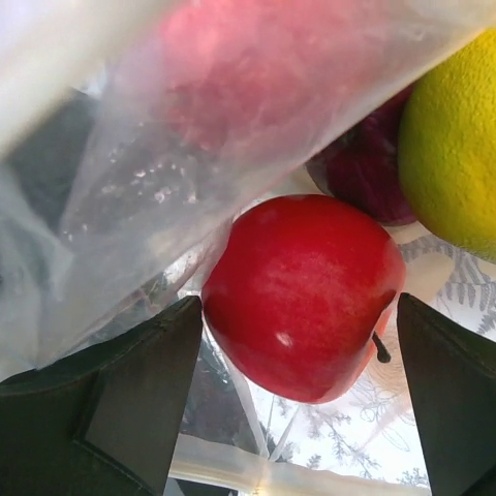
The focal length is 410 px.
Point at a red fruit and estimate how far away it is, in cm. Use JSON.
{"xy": [304, 283], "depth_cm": 12.7}
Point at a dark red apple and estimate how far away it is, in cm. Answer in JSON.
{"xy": [354, 169], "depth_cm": 14.5}
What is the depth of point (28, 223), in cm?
11.2
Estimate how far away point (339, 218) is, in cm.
13.9
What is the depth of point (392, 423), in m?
0.230
